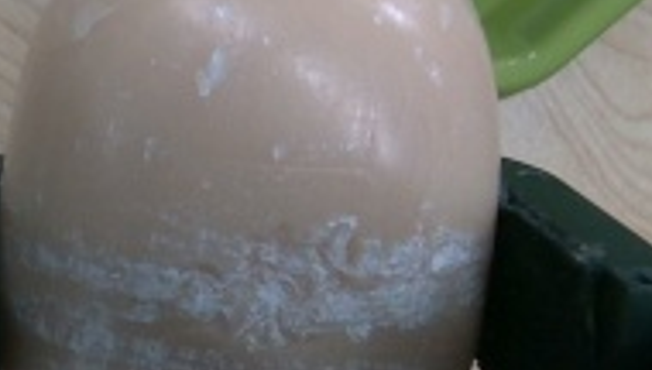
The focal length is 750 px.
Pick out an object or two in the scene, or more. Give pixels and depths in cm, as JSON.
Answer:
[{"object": "peach-coloured soap bar", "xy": [255, 238], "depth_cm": 7.1}]

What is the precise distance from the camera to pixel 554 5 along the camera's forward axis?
14.2cm

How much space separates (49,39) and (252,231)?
28mm

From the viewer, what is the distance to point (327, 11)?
7.0 cm

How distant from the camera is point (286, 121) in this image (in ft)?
0.225

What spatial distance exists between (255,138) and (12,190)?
0.028 metres

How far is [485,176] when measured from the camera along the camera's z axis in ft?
0.265

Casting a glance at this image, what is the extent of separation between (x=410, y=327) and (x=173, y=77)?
0.034 metres

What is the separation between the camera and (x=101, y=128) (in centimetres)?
6.9

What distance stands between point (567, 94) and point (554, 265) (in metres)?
0.103

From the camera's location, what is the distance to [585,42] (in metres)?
0.139

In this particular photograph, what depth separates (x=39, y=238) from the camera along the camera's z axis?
7.3 cm

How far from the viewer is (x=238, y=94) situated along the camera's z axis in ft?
0.222

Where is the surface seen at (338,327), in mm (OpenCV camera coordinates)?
(1, 14, 75)

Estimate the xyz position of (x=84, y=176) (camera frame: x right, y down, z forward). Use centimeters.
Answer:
(-2.4, -0.1, 7.0)

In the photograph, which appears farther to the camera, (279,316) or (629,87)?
(629,87)
